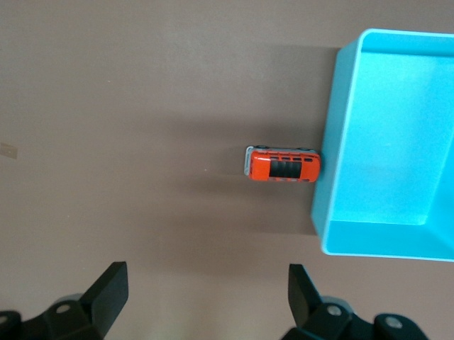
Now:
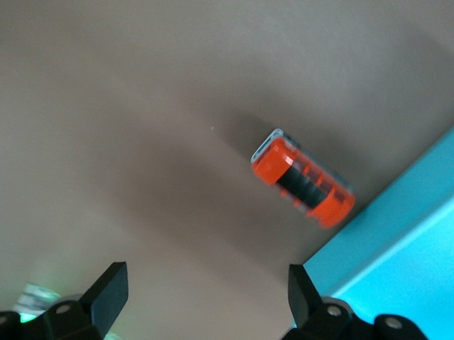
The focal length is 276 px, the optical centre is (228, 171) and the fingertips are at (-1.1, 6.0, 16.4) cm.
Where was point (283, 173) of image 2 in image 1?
[269, 169]
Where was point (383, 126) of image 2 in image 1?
[299, 103]
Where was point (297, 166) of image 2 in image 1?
[274, 158]
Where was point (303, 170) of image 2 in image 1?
[278, 158]
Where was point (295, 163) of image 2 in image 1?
[271, 158]
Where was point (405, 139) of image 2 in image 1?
[314, 102]
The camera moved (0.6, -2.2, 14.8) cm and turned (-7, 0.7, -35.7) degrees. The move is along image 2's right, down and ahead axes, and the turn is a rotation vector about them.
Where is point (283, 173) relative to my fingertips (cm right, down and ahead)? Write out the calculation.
Same point in image 1: (269, 169)
Lens distortion: small, but the point shifts too little to triangulate reliably
Depth by eye: about 28.3 cm
Right of the camera = (x - centre x) * depth / focal length = (283 - 228) * 28.3 / 276 = 5.6 cm
Down from the camera = (y - centre y) * depth / focal length = (173 - 171) * 28.3 / 276 = 0.2 cm
From the fingertips = (right, down, depth) - fingertips = (5.6, 0.2, 28.3) - (-1.1, 6.0, 16.4) = (6.7, -5.8, 11.9) cm
Is that point where the fingertips would close? no
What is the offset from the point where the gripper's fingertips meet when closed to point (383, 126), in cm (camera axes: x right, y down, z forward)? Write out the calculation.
Same point in image 1: (299, 103)
Lens distortion: small
With the camera's turn undone = (299, 103) rotated by (7, -0.7, 35.7) degrees = (335, 124)
Disparity in x = 335 - 383 = -48 px
Pixels from centre = 335 - 228 = 107 px
Depth = (focal length * move right - pixels from centre * move ahead) / disparity = (276 * 0.6 - 107 * 14.8) / (-48) = (165.6 - 1583.6) / (-48) = -1418 / (-48) = 29.5 cm
Right of the camera: about 16.8 cm
Down from the camera: about -4.8 cm
From the fingertips = (right, down, depth) - fingertips = (16.8, -4.8, 29.5) - (-1.1, 6.0, 16.4) = (17.9, -10.8, 13.1) cm
Is that point where the fingertips would close? no
